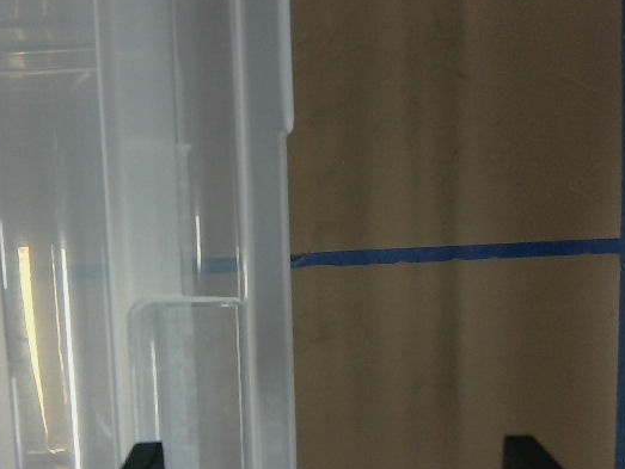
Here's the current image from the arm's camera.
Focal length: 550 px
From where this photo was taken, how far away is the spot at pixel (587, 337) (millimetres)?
381 mm

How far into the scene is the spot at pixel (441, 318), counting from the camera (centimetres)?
37.6 cm

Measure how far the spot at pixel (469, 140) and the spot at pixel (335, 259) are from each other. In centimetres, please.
11.7 cm

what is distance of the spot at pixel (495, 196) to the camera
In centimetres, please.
37.0 cm

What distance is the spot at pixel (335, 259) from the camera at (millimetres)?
369 mm

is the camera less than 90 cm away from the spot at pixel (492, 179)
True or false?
true

